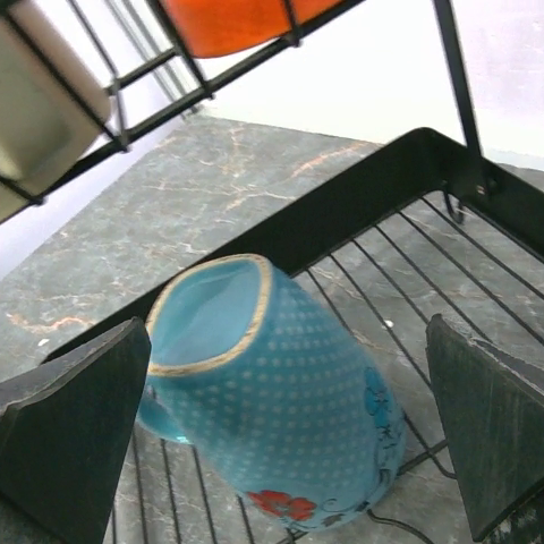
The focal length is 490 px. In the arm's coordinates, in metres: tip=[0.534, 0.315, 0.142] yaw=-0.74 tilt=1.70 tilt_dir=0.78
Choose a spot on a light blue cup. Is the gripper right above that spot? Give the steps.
Light blue cup: at (268, 393)
Going straight down, the gripper lands at: (301, 353)
Gap right in the picture ~ -0.012 m
Gap up in the picture ~ -0.010 m
Picture right, in the arm's axes = (cos(yaw), sin(yaw)) = (cos(-0.74), sin(-0.74)) = (0.738, -0.674)
Picture up, in the arm's axes = (-sin(yaw), cos(yaw)) = (0.674, 0.738)
Move = gap right * picture right + gap up * picture up = -0.012 * (0.738, -0.674) + (-0.010) * (0.674, 0.738) = (-0.016, 0.001) m
Goal = tip + move = (0.534, 0.315) + (-0.016, 0.001) = (0.518, 0.316) m
Length of the move = sqrt((-0.016)**2 + 0.001**2) = 0.016 m
Lined up (within 0.02 m)? 0.016 < 0.02, so yes
